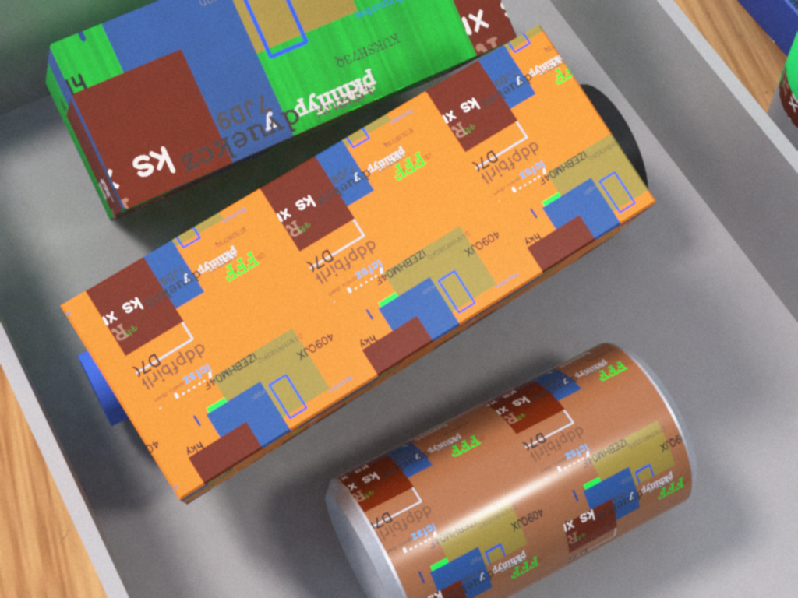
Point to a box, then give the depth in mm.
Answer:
(244,80), 537 mm

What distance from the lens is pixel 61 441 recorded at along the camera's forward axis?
56.5 centimetres

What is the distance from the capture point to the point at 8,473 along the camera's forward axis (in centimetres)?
56.2

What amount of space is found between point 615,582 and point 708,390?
9.1 cm

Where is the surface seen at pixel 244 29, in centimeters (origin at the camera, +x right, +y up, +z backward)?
(-5.8, 10.1, -53.7)

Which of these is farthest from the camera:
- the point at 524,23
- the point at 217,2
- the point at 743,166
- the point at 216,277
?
the point at 524,23

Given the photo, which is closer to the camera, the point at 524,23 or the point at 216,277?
the point at 216,277

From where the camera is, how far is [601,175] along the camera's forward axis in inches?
19.02

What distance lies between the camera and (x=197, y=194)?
621mm

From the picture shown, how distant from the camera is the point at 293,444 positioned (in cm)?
56.5

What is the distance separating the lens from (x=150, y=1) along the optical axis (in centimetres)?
63.1

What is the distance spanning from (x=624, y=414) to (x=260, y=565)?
0.494 ft

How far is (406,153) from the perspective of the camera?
0.477 meters

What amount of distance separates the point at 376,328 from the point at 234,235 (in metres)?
0.055

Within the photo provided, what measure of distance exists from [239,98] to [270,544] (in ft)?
0.557

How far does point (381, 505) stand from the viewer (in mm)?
483

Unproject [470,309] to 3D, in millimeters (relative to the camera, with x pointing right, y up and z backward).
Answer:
(23, -3, -471)

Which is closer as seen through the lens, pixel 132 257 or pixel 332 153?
pixel 332 153
